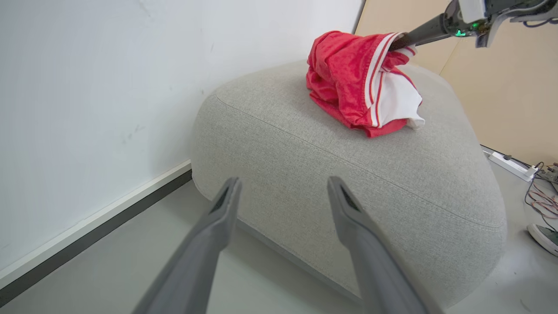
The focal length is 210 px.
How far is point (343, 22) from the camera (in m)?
1.161
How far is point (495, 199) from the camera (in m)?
0.293
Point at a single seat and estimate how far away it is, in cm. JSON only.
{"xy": [348, 174], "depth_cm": 30.3}
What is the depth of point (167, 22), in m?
0.381
